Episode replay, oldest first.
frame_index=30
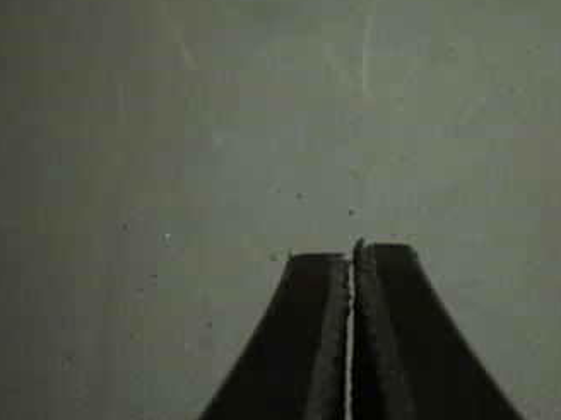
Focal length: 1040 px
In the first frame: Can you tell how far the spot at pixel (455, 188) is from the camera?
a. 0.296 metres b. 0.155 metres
a. 0.296 metres
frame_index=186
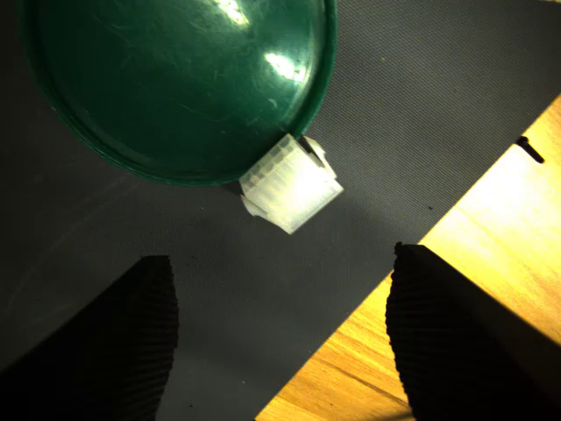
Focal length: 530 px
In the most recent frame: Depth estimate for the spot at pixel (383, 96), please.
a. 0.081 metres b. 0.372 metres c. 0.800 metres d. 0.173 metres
d. 0.173 metres
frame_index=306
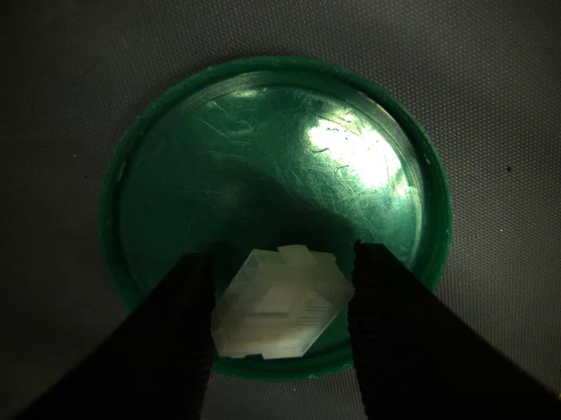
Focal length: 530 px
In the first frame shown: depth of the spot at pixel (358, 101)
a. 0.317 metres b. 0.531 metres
a. 0.317 metres
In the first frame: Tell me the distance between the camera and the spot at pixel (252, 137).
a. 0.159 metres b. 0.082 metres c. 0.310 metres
c. 0.310 metres
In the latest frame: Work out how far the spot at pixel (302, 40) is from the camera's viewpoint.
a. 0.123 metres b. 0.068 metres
a. 0.123 metres
